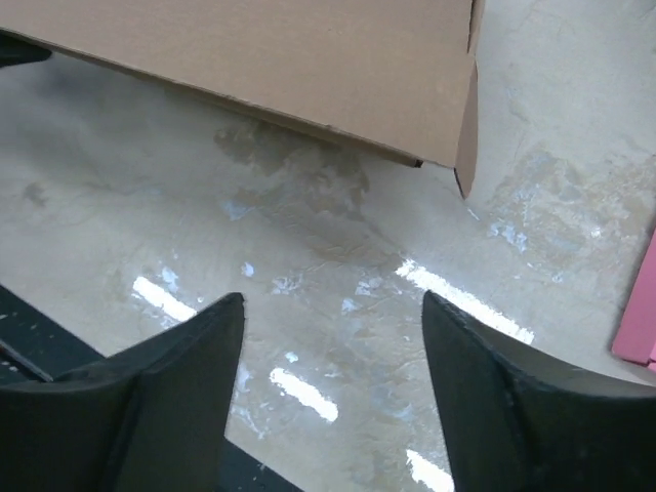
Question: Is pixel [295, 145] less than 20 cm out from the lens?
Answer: No

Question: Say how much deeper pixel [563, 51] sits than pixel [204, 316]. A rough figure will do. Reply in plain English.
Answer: Pixel [563, 51] is farther from the camera than pixel [204, 316] by 19 cm.

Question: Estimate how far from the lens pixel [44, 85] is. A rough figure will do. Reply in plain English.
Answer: The z-distance from the camera to pixel [44, 85] is 33 cm.

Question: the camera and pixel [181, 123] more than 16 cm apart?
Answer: Yes

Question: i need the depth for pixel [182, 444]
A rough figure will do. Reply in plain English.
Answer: The distance between the lens and pixel [182, 444] is 9 cm.

